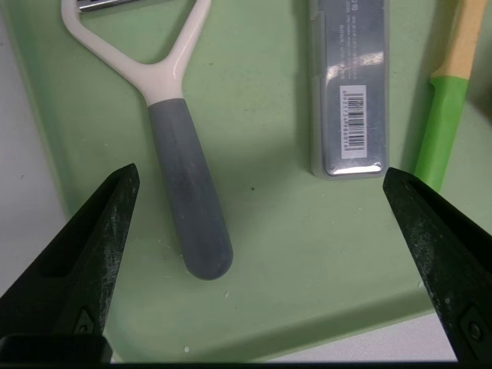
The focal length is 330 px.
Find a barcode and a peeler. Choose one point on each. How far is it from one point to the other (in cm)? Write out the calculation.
Barcode: pixel (352, 93), depth ≈ 15.4 cm
Peeler: pixel (156, 78), depth ≈ 14.8 cm
Gap in the image plane ≈ 9.0 cm
Depth gap = 15.4 - 14.8 = 0.6 cm
Straight-line distance = √(gap in the image plane² + depth gap²) = √(9.0² + 0.6²) = 9.0 cm
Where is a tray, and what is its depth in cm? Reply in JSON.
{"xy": [320, 283], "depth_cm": 18.0}
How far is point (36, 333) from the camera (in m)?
0.061
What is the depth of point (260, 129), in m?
0.166
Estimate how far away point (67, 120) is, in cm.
15.7
